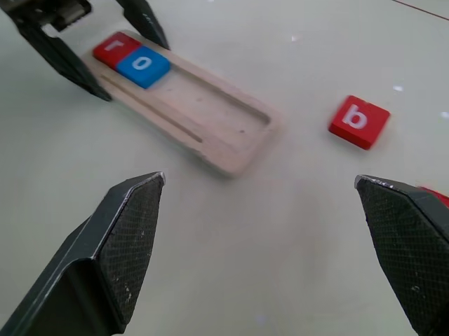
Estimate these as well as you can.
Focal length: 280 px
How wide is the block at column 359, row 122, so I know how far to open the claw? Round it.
The width across the block at column 359, row 122 works out to 1 inch.
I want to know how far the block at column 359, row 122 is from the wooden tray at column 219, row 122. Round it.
The block at column 359, row 122 and the wooden tray at column 219, row 122 are 4 inches apart.
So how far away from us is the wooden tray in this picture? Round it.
In camera coordinates, the wooden tray has a depth of 8 inches.
